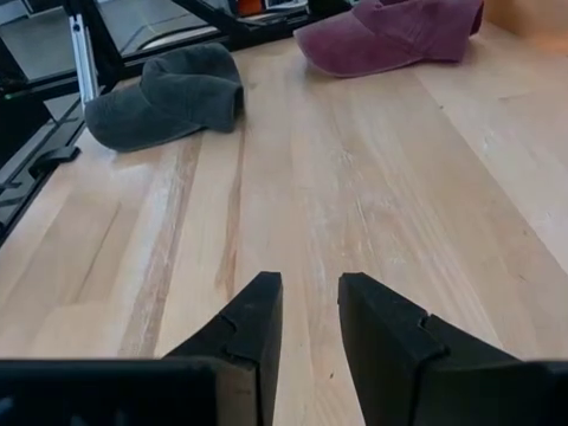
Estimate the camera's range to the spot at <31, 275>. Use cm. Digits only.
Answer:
30.3
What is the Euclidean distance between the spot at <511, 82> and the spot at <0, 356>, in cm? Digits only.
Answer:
46.8
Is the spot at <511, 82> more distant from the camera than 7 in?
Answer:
yes
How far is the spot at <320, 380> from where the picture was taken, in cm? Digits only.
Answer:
19.2
